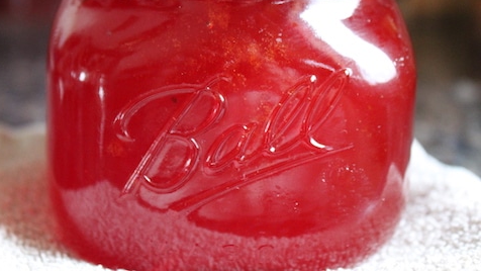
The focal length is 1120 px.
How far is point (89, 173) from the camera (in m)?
0.298
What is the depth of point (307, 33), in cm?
28.4
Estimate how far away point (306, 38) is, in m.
0.283
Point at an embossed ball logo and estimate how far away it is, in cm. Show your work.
Pixel: (227, 142)
Edges: (124, 184), (339, 103)
Apparent size = √((339 - 124)² + (184 - 103)²) = 230 px
Real size ≈ 5.8 cm
Depth = focal length × real size / apparent size = 1120 × 5.8 / 230 = 28.2 cm
